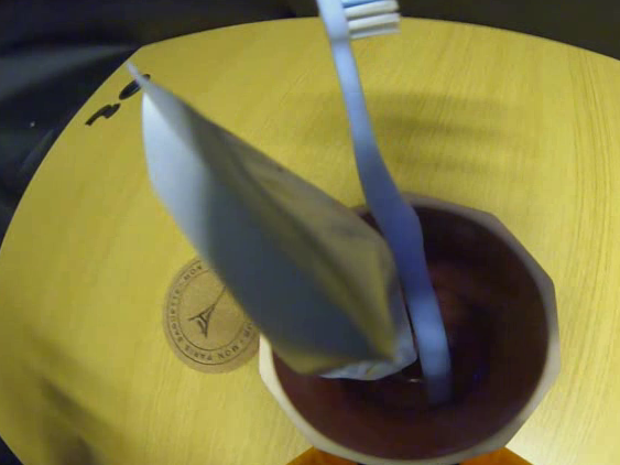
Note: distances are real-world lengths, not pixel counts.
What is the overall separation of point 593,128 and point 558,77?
0.07 m

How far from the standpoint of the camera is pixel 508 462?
7.5 cm

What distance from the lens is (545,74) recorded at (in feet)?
0.78

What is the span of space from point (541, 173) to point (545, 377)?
0.20 m

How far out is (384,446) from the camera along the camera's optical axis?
7.8cm

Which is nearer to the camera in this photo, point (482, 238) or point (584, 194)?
point (482, 238)

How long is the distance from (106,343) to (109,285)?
56 mm

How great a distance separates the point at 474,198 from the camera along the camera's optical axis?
211 millimetres

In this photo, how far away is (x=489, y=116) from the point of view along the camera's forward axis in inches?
9.24

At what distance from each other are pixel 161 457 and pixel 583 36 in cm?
55.8

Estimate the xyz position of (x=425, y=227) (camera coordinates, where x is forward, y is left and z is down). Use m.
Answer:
(0.098, -0.033, -0.002)

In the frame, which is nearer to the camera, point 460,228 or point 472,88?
point 460,228

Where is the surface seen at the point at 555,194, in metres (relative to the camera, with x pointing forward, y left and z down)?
(0.194, -0.161, -0.034)

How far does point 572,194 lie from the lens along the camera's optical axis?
19.0 centimetres

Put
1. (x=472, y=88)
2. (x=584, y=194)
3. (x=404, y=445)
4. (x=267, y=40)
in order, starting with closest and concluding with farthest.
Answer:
(x=404, y=445) → (x=584, y=194) → (x=472, y=88) → (x=267, y=40)

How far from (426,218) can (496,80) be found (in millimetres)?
244

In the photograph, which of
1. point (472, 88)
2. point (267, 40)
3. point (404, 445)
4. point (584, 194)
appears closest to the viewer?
point (404, 445)

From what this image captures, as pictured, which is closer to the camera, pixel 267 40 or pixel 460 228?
pixel 460 228

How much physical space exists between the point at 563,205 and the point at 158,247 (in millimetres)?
305

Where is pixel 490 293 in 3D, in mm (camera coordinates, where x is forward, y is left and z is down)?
(100, -57, 22)

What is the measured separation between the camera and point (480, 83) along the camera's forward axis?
25.2 centimetres

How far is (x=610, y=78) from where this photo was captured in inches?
8.60

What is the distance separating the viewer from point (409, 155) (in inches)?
9.42
